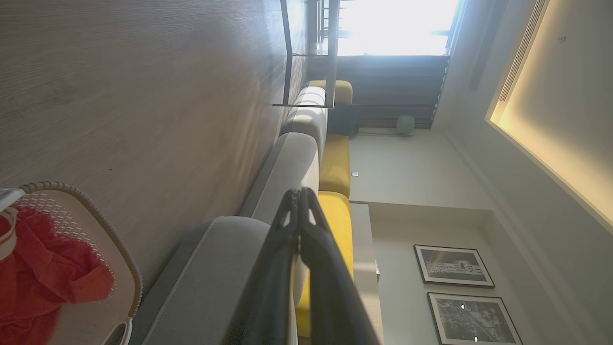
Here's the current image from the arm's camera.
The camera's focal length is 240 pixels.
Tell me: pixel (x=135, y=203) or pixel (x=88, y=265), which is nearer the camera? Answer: Pixel (x=88, y=265)
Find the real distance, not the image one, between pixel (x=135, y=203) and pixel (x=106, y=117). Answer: Around 0.22m
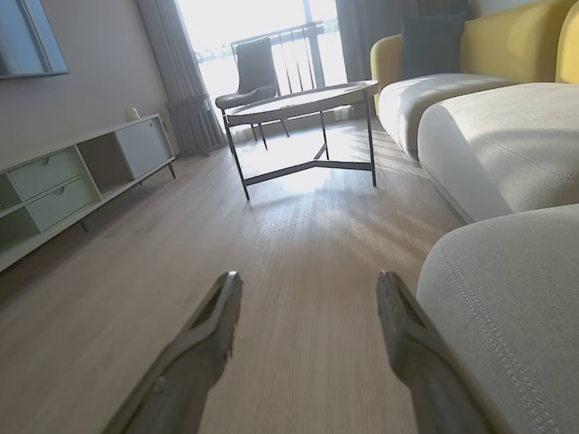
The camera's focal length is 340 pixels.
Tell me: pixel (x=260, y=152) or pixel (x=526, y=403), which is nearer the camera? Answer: Pixel (x=526, y=403)
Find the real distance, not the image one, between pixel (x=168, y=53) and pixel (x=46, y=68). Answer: Around 1.38m
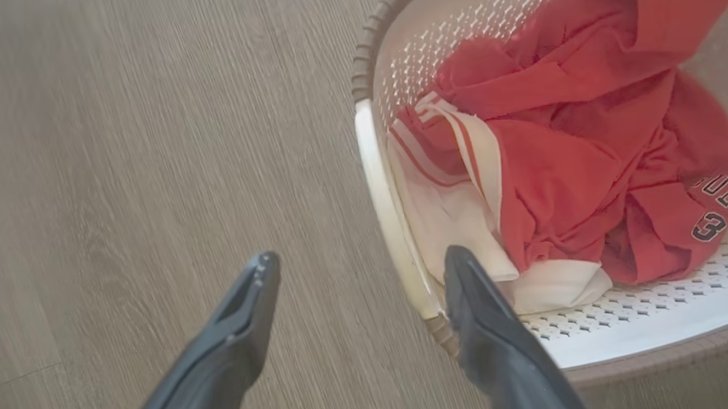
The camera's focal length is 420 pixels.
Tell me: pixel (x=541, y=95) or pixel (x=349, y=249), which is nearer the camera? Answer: Pixel (x=541, y=95)
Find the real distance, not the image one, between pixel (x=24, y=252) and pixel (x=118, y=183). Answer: Around 0.12m
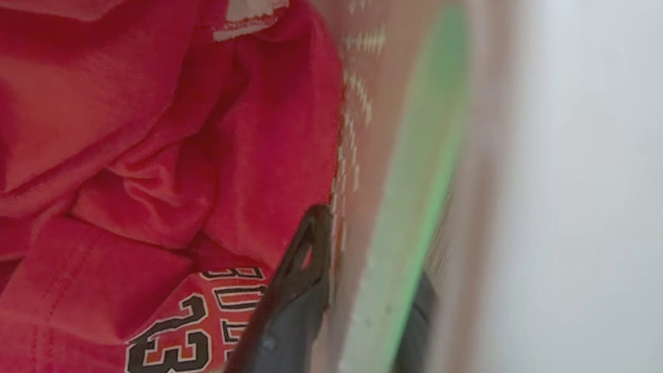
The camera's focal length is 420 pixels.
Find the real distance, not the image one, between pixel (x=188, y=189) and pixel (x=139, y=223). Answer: Around 0.02m
